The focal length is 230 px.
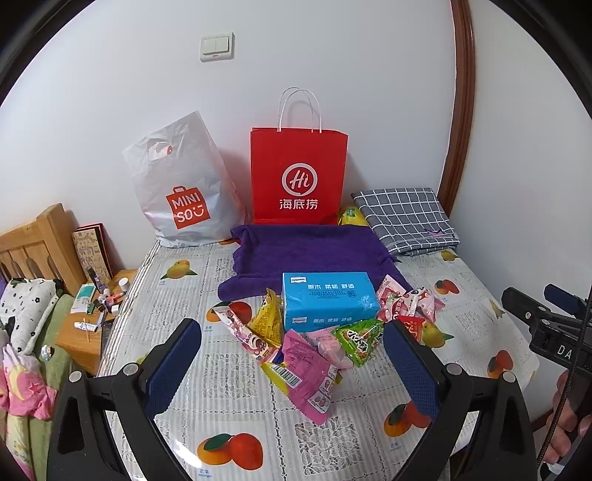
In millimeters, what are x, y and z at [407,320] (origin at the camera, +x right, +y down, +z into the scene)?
(201, 111, 350)

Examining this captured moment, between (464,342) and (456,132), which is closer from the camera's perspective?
(464,342)

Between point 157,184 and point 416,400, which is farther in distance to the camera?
point 157,184

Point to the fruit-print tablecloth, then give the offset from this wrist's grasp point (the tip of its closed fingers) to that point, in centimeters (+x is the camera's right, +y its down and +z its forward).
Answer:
(229, 418), offset (-8.1, 17.7, 10.6)

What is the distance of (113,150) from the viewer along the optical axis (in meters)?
0.473

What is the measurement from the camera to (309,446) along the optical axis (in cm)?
21.1

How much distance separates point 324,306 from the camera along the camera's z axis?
33.9 centimetres

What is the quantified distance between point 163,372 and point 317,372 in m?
0.216

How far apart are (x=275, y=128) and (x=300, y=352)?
53.1 cm

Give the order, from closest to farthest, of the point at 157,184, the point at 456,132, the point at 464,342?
the point at 464,342, the point at 157,184, the point at 456,132

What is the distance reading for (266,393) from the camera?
27.1 centimetres

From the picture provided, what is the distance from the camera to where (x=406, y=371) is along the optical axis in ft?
0.262

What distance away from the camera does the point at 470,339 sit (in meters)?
0.331

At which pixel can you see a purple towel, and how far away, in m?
[307, 252], 0.544 m

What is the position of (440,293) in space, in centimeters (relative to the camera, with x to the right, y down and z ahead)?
(34.3, 8.4, 44.1)

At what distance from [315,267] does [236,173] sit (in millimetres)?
347

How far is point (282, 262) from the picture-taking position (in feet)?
1.658

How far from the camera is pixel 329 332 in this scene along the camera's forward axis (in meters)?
0.344

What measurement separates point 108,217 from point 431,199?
1.132 m
